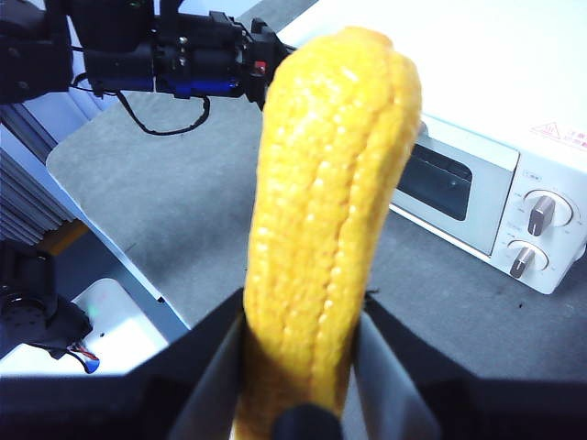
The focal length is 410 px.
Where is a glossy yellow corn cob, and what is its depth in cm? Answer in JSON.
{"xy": [341, 115], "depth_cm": 8.4}
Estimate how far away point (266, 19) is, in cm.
90.2
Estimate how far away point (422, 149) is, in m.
0.396
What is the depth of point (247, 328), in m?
0.099
